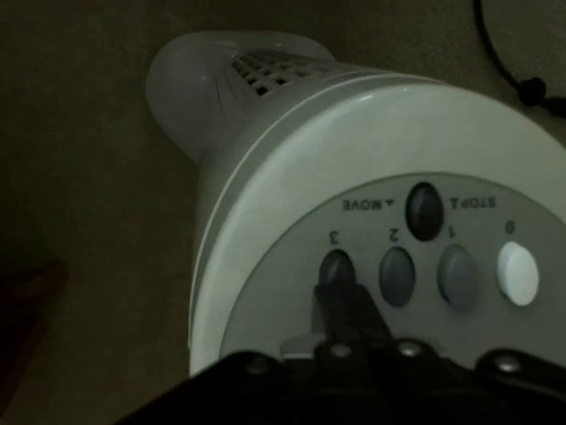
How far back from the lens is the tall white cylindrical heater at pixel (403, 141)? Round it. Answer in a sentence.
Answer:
The distance between the lens and the tall white cylindrical heater at pixel (403, 141) is 7 in.
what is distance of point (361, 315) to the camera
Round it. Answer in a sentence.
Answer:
The distance between the lens and point (361, 315) is 6 in.
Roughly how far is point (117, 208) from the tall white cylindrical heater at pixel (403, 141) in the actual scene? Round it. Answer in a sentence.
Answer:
The segment joining point (117, 208) and the tall white cylindrical heater at pixel (403, 141) has a length of 30 in.
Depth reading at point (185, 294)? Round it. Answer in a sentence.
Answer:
The depth of point (185, 294) is 37 in.
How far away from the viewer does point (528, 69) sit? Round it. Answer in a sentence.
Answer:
Seen from the camera, point (528, 69) lies at a depth of 36 in.
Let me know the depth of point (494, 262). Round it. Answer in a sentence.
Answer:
In this image, the depth of point (494, 262) is roughly 7 in.
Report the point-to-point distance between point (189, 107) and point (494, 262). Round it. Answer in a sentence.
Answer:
In the real scene, point (189, 107) and point (494, 262) are separated by 28 in, point to point.
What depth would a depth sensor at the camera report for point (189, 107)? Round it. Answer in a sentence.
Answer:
Point (189, 107) lies at roughly 33 in from the camera.
